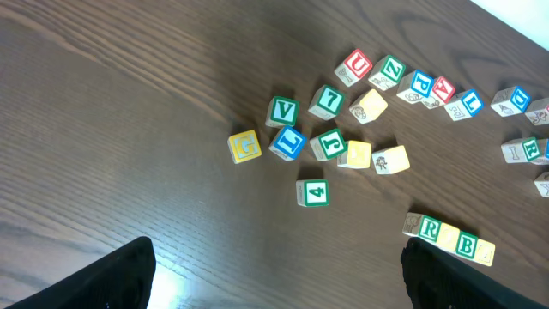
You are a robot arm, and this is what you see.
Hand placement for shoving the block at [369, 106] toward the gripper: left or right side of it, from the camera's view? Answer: right
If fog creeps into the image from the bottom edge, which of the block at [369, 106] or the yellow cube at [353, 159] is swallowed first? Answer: the yellow cube
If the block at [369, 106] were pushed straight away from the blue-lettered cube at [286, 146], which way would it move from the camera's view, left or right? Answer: right
